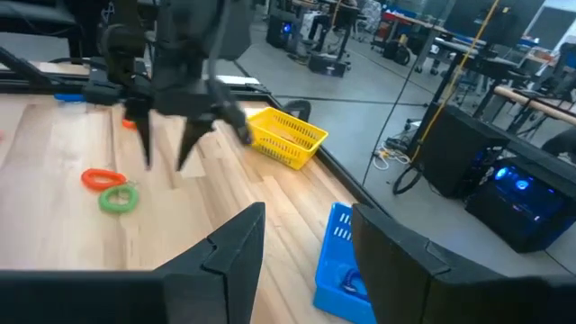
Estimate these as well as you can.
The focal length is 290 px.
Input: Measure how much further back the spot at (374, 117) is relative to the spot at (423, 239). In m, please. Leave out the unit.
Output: 3.32
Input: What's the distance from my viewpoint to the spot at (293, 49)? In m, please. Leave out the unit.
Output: 4.71
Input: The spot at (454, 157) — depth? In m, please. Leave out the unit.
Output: 2.18
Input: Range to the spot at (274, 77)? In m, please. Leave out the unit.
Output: 3.69
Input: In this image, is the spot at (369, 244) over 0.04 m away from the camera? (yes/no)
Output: yes
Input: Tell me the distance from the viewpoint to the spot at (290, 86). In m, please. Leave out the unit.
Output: 3.55
